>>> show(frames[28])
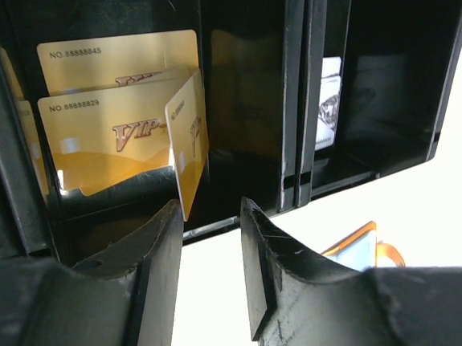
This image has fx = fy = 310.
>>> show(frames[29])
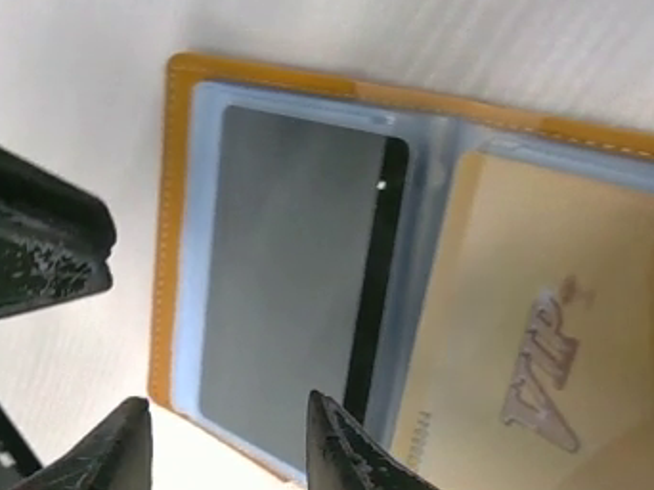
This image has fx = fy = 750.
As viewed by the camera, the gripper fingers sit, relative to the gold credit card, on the left.
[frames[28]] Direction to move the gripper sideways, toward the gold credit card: left.
